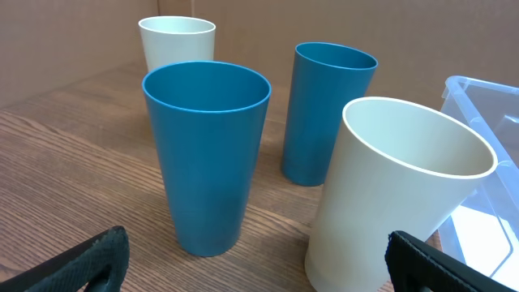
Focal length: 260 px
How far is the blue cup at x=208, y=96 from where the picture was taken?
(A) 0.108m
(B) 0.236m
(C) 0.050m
B
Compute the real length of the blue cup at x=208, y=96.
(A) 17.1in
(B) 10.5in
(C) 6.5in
C
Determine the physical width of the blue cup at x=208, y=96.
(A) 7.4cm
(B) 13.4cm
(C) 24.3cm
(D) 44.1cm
A
